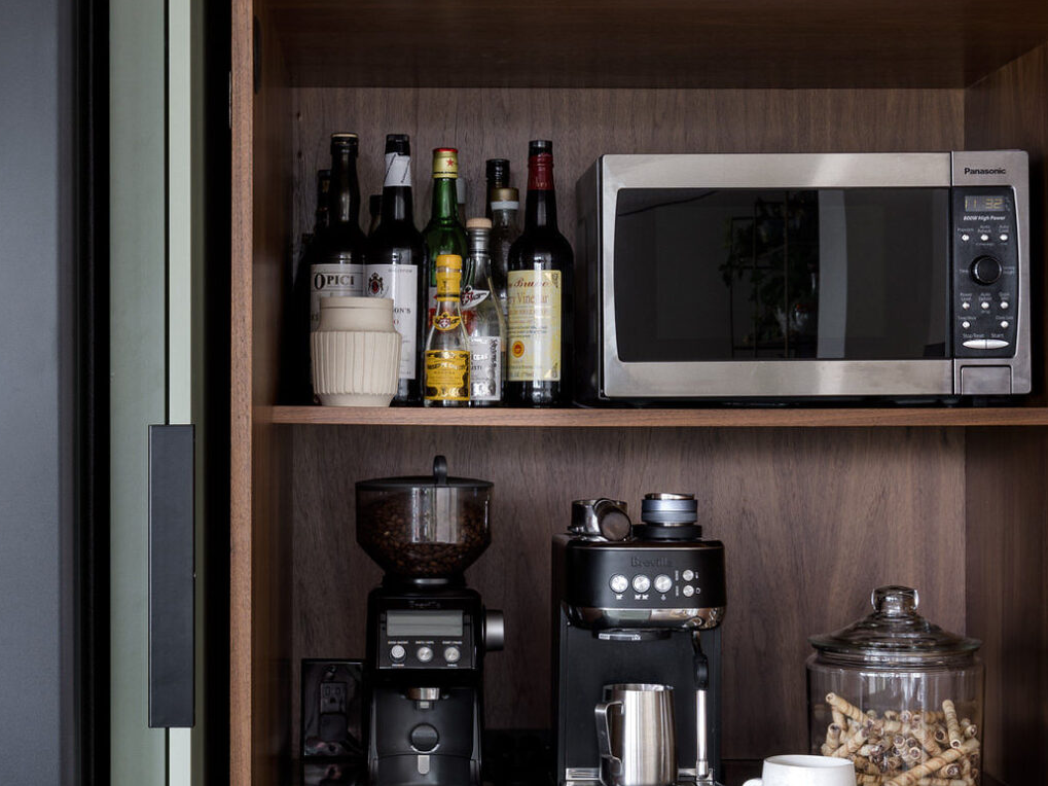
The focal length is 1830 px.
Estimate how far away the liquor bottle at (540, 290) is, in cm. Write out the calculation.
Edges: (542, 141), (539, 407)
Physical size ~ 30.2 cm
Apparent size = sqrt((542 - 539)**2 + (407 - 141)**2) = 266 px
Distance = focal length * physical size / apparent size = 1830 * 30.2 / 266 = 207.8 cm
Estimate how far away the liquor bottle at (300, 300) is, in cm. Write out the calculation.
Edges: (318, 169), (297, 404)
Physical size ~ 28.8 cm
Apparent size = sqrt((318 - 297)**2 + (404 - 169)**2) = 236 px
Distance = focal length * physical size / apparent size = 1830 * 28.8 / 236 = 223.3 cm
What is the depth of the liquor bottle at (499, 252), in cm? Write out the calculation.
Edges: (498, 159), (506, 383)
Physical size ~ 27.2 cm
Apparent size = sqrt((506 - 498)**2 + (383 - 159)**2) = 224 px
Distance = focal length * physical size / apparent size = 1830 * 27.2 / 224 = 222.2 cm
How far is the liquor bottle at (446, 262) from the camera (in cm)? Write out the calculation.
Edges: (446, 147), (446, 404)
Physical size ~ 29.1 cm
Apparent size = 404 - 147 = 257 px
Distance = focal length * physical size / apparent size = 1830 * 29.1 / 257 = 207.2 cm
